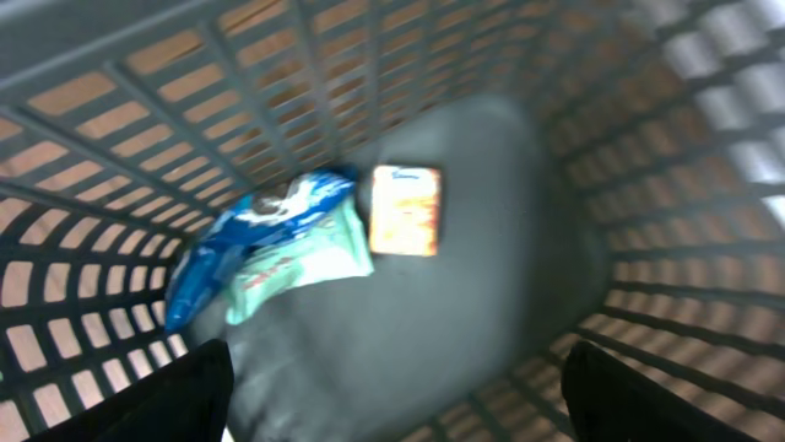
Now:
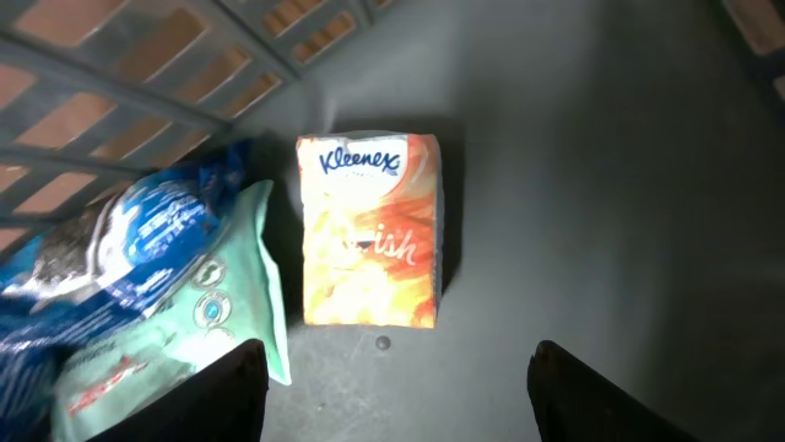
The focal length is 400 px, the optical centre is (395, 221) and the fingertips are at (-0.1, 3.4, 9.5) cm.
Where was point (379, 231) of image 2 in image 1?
[414, 208]
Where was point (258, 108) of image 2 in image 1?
[353, 151]
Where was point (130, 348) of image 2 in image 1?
[287, 253]
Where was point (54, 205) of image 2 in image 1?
[267, 179]
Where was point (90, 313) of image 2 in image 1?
[275, 232]
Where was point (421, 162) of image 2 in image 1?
[435, 180]
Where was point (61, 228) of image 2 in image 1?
[268, 191]
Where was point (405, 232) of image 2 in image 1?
[425, 209]
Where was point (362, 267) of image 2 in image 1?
[407, 222]
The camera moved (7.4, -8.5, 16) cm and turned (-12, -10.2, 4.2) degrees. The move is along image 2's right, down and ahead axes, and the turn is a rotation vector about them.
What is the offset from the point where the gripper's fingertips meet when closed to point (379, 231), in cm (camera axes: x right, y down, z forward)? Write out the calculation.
Same point in image 1: (414, 208)
Lens distortion: small
With the camera's turn undone = (414, 208) rotated by (12, 10.2, -4.2) degrees = (484, 117)
Shift in y = 117 - 231 = -114 px
Pixels from centre = 117 - 221 = -104 px
Depth = (focal length * move down - pixels from centre * move ahead) / shift = (400 * (-8.5) - (-104) * 16) / (-114) = (-3400 - (-1664)) / (-114) = -1736 / (-114) = 15.2 cm
Right of the camera = (x - centre x) * depth / focal length = (379 - 395) * 15.2 / 400 = -0.6 cm
Down from the camera = (y - centre y) * depth / focal length = (231 - 221) * 15.2 / 400 = 0.4 cm
From the fingertips = (right, down, depth) - fingertips = (-0.6, 0.4, 15.2) - (-0.1, 3.4, 9.5) = (-0.5, -3.0, 5.7) cm
Would closing now pinch that exact spot? no
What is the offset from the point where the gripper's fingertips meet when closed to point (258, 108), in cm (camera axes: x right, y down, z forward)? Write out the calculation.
Same point in image 1: (353, 151)
Lens distortion: small
With the camera's turn undone = (353, 151) rotated by (12, 10.2, -4.2) degrees = (416, 61)
Shift in x = 416 - 258 = 158 px
Pixels from centre = 416 - 395 = 21 px
Depth = (focal length * move right - pixels from centre * move ahead) / shift = (400 * 7.4 - 21 * 16) / 158 = (2960 - 336) / 158 = 2624 / 158 = 16.6 cm
Right of the camera = (x - centre x) * depth / focal length = (258 - 395) * 16.6 / 400 = -5.7 cm
Down from the camera = (y - centre y) * depth / focal length = (108 - 221) * 16.6 / 400 = -4.7 cm
From the fingertips = (right, down, depth) - fingertips = (-5.7, -4.7, 16.6) - (-0.1, 3.4, 9.5) = (-5.6, -8.1, 7.1) cm
Would closing now pinch that exact spot? no
